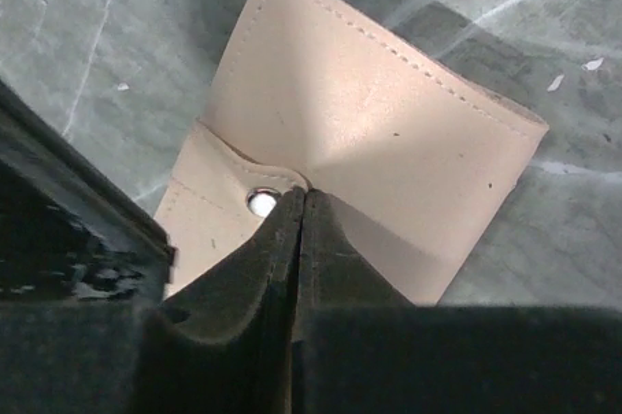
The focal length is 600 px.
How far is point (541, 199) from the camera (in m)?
0.15
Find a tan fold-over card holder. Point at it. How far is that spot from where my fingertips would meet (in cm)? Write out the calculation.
Where the fingertips would meet: pixel (305, 202), depth ≈ 14.9 cm
Tan fold-over card holder: pixel (340, 115), depth ≈ 13.9 cm
Forward = object depth − fingertip depth = 13.9 − 14.9 = -1.0 cm
Right of the fingertips ≈ 0.9 cm
Down from the fingertips ≈ -2.1 cm
Total distance = √(forward² + right² + down²) = √((-1.0)² + 0.9² + (-2.1)²) = 2.5 cm
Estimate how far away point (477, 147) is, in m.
0.13
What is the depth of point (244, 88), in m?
0.15
